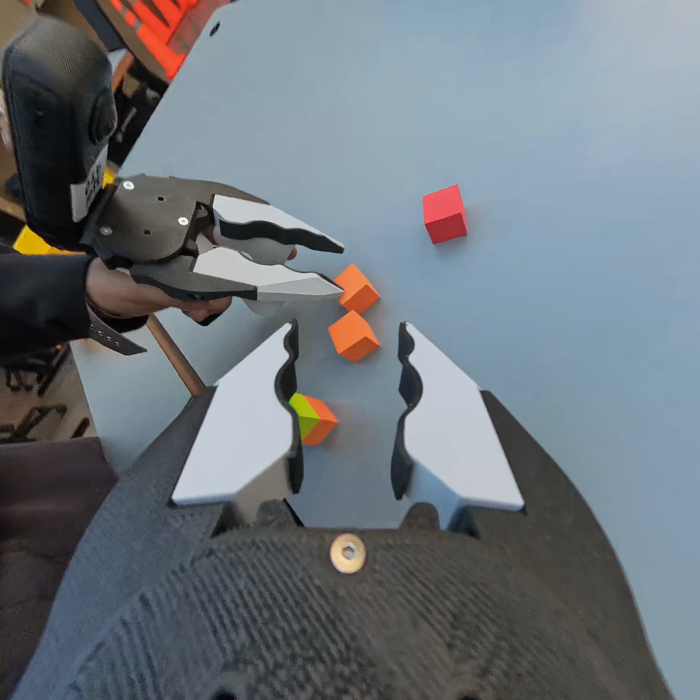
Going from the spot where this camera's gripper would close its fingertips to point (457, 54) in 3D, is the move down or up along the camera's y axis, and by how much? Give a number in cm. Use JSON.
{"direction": "up", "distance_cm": 26.0}

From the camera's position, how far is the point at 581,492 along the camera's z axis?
0.490 feet

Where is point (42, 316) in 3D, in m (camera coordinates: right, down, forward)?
(-0.218, -0.024, 0.208)

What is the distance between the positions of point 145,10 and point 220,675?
651.8 cm

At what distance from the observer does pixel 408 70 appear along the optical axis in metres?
0.299

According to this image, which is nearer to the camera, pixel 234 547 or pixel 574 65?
pixel 234 547

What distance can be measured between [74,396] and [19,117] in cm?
317.0

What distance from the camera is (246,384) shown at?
93mm

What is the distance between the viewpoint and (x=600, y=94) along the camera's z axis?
7.83 inches

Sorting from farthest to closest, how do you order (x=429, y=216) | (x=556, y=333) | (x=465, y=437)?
(x=429, y=216), (x=556, y=333), (x=465, y=437)

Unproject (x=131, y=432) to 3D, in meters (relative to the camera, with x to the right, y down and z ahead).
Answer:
(-0.274, 0.104, 0.368)

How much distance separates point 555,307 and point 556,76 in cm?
18.4

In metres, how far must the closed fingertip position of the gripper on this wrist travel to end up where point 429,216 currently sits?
0.114

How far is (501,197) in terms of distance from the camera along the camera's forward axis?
21.4cm

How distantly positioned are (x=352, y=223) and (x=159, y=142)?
24.04 inches

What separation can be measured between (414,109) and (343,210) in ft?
0.378

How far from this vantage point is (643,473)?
140 mm

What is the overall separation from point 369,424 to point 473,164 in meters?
0.219

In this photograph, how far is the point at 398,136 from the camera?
28.2 cm

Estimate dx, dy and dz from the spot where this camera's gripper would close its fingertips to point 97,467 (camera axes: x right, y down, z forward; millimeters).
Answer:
(-309, 159, 206)

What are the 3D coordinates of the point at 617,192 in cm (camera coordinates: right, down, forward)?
(16.2, -9.5, 17.8)

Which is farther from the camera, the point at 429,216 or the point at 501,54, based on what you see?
the point at 501,54

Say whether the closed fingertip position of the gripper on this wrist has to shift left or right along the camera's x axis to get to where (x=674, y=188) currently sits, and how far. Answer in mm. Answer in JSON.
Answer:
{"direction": "right", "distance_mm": 182}

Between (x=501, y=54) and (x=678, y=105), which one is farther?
(x=501, y=54)

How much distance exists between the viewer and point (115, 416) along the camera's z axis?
398 mm

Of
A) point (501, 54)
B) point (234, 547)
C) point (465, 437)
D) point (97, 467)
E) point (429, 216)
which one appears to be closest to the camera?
point (234, 547)

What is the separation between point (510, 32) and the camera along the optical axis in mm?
250
